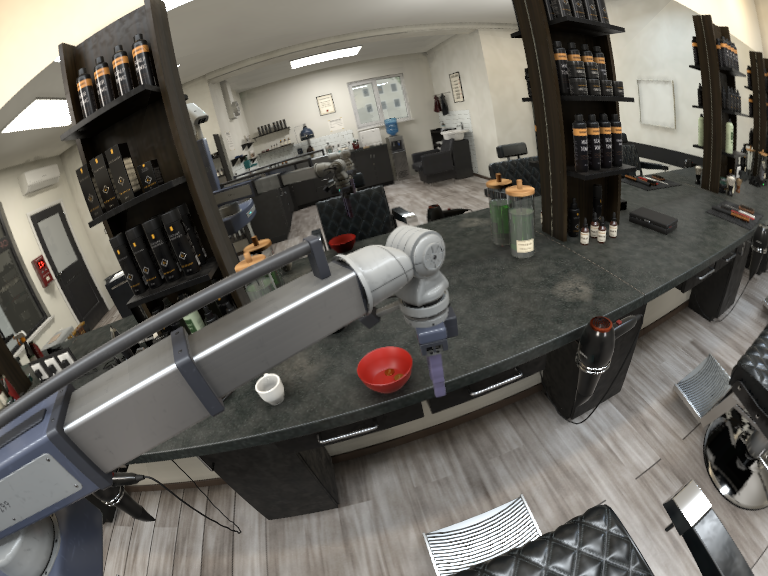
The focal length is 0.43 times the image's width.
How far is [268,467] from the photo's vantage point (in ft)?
3.229

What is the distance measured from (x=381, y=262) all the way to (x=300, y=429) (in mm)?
471

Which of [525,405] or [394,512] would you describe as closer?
[394,512]

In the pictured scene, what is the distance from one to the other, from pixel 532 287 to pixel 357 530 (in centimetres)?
118.8

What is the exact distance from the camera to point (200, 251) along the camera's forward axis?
85.6 cm

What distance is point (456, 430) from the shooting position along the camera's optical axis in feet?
4.964

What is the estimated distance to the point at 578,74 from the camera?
75.6 cm

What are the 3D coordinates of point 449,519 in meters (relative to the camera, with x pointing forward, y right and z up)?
(1.114, 0.269, -0.951)

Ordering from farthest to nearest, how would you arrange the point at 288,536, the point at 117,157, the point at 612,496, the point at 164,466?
the point at 164,466 → the point at 288,536 → the point at 612,496 → the point at 117,157

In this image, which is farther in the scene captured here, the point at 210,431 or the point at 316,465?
the point at 316,465

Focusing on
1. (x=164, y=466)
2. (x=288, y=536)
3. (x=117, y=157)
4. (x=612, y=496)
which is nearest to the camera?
(x=117, y=157)

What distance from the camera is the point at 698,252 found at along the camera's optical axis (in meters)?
0.827

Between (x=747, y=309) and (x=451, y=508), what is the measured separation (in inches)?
104.04

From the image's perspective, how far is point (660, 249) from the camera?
2.979 feet

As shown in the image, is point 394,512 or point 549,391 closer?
point 394,512

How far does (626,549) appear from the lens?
0.443 meters

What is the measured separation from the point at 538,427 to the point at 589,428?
0.264m

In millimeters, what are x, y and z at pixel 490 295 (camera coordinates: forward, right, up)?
(919, 306, -22)

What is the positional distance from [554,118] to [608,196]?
0.467 metres

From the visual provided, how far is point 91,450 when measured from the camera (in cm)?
19.9

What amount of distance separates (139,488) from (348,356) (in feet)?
5.855

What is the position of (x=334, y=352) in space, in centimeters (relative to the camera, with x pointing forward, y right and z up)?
(84.4, -12.9, -16.7)

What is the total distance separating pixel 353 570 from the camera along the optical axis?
0.977m
